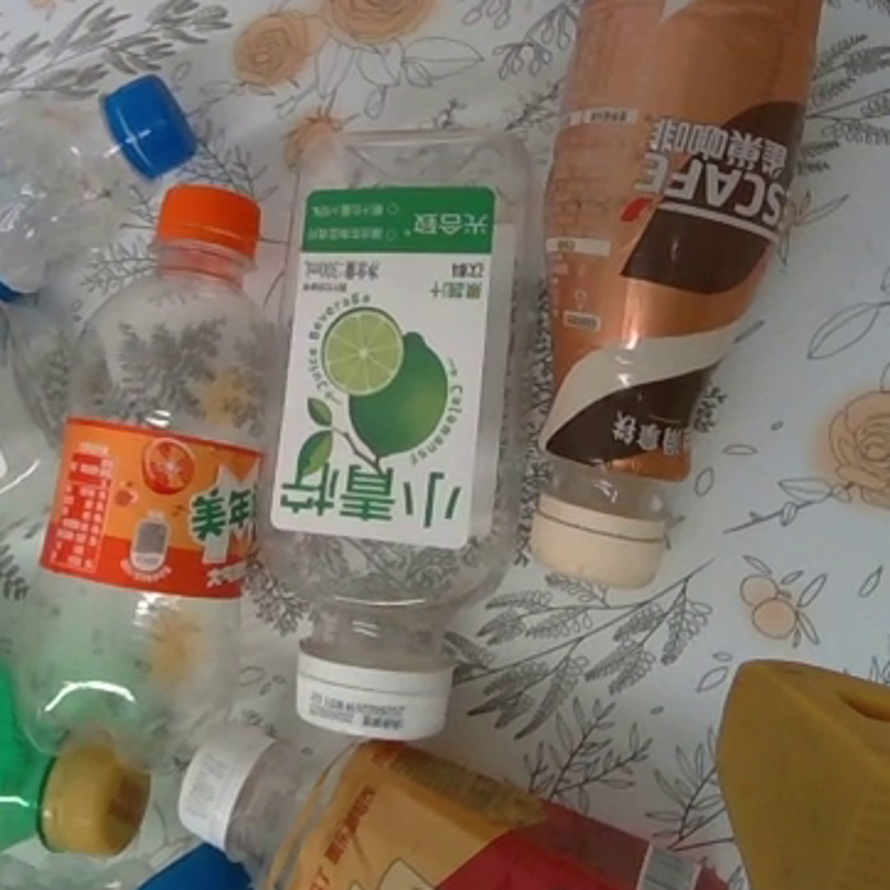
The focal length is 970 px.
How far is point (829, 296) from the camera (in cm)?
25.4
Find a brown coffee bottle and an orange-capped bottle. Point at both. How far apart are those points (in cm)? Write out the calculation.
Brown coffee bottle: at (669, 190), depth: about 21.9 cm
Orange-capped bottle: at (165, 485), depth: about 25.5 cm
Difference across the image: about 13.9 cm
Depth difference = 25.5 - 21.9 = 3.6 cm
Total distance = sqrt(difference across the image^2 + depth difference^2) = sqrt(13.9^2 + 3.6^2) = 14.4 cm
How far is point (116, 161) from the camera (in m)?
0.312
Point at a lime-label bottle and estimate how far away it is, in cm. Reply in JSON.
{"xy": [387, 411], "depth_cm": 24.9}
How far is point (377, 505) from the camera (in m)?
0.244
